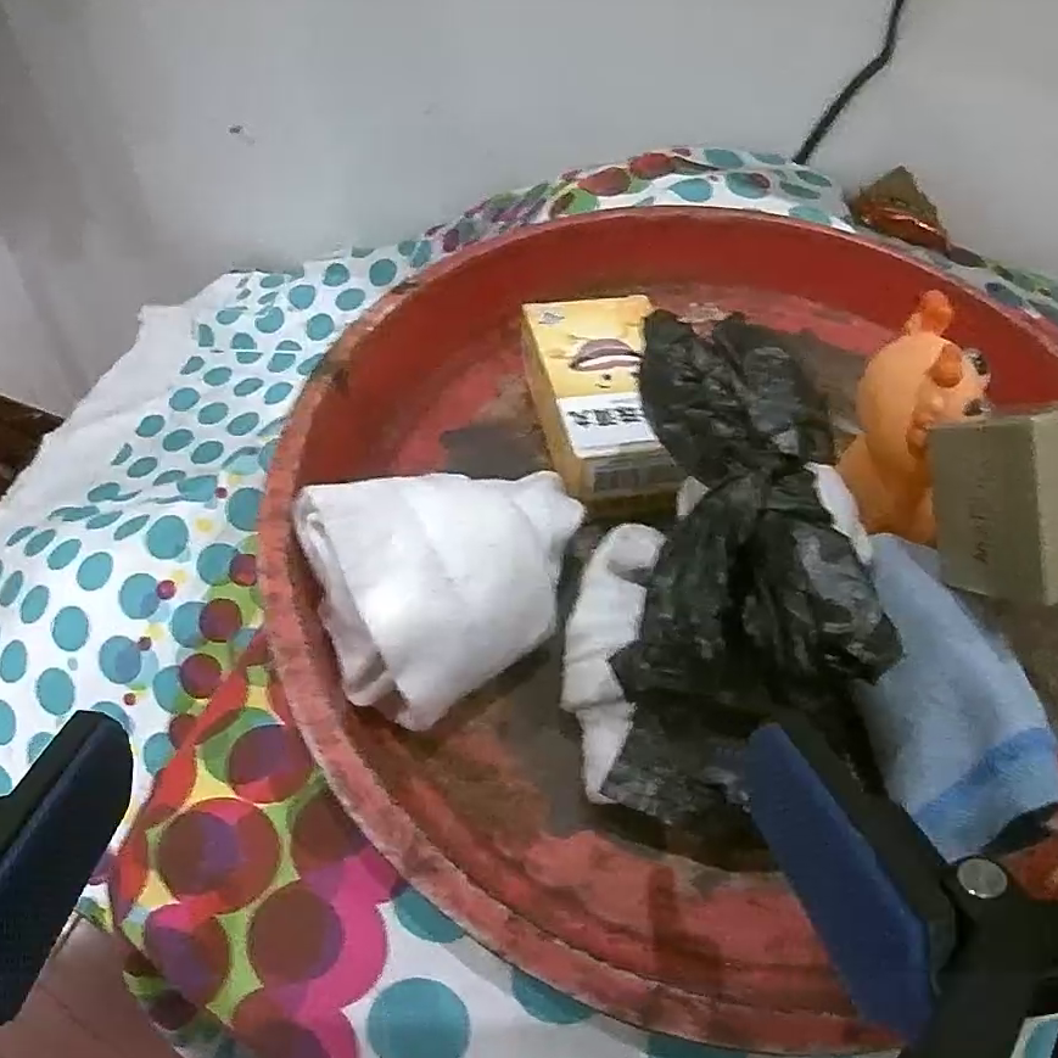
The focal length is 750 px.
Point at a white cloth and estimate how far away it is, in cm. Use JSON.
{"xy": [437, 570], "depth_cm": 18.0}
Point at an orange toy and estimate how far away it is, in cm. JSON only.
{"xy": [917, 384], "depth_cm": 18.4}
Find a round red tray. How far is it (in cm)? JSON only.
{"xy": [687, 938], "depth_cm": 15.3}
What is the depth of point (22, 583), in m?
0.388
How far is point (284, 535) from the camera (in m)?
0.200
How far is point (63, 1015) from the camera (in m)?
0.667
